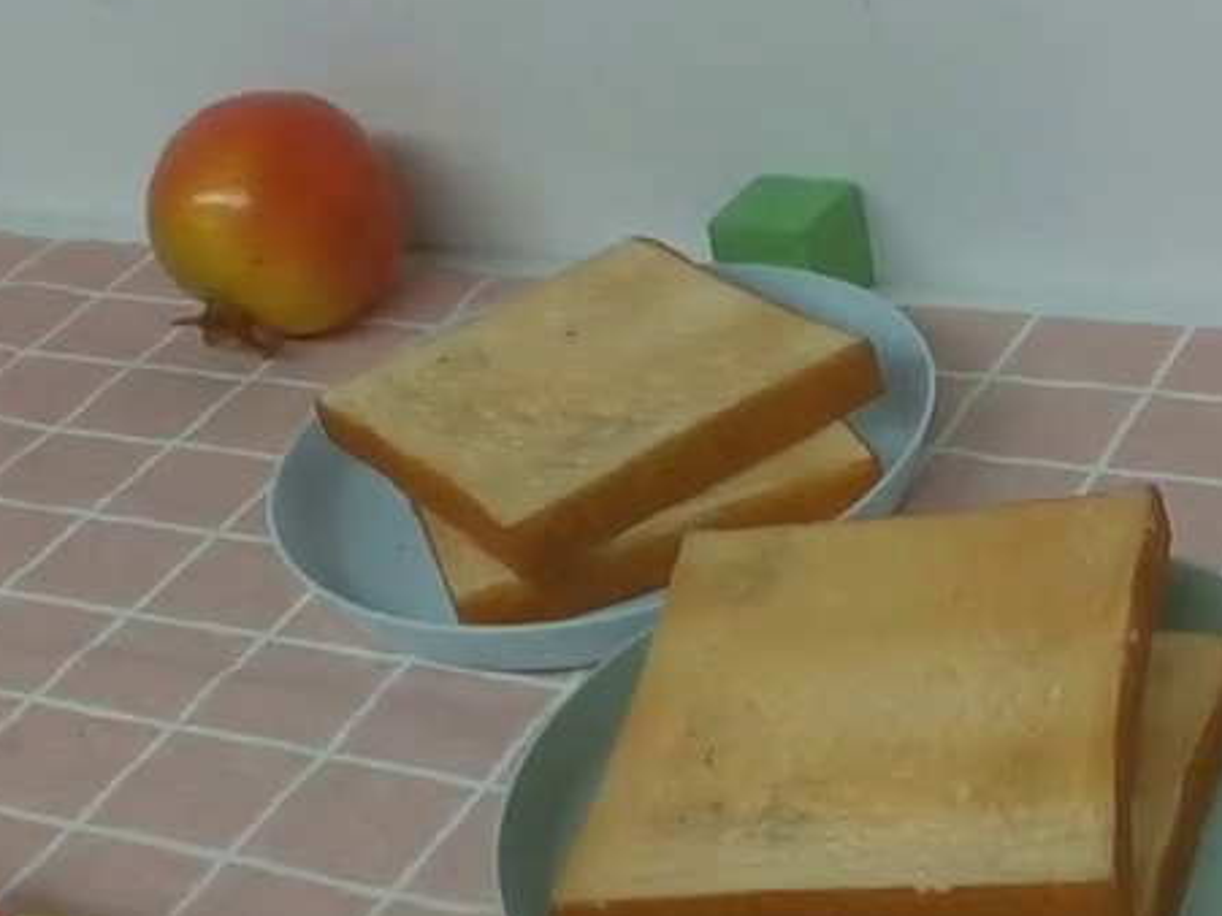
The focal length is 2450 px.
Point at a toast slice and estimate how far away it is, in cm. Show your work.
Position in the image: (627, 383)
Edge pixels: (409, 501), (782, 307)
Apparent size = sqrt((782 - 409)^2 + (501 - 307)^2) = 420 px
Real size ≈ 11.4 cm
Depth = focal length * real size / apparent size = 2450 * 11.4 / 420 = 66.5 cm
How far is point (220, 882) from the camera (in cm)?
57.3
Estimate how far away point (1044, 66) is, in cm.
67.4
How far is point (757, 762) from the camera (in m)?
0.51
